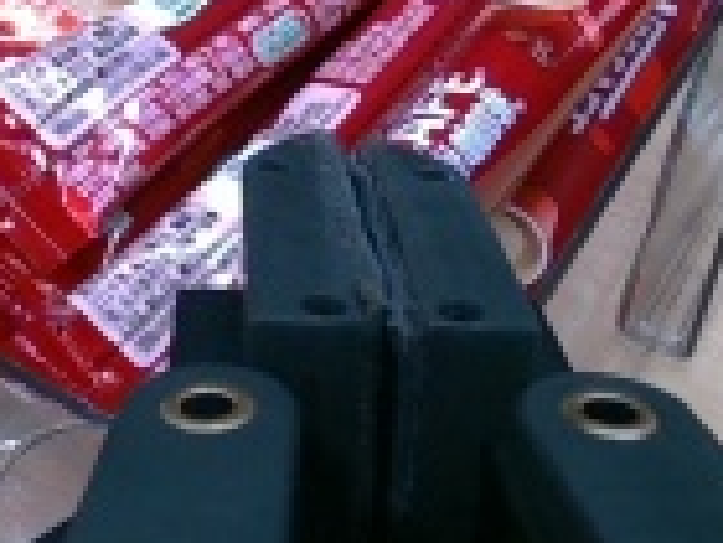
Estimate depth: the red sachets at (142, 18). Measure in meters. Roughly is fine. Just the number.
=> 0.16
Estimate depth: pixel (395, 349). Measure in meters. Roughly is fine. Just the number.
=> 0.08
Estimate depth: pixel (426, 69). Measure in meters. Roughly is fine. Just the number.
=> 0.17
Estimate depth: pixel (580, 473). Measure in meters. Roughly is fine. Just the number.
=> 0.07
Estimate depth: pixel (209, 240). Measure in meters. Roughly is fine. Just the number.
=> 0.15
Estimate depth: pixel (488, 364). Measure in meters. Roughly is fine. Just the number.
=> 0.08
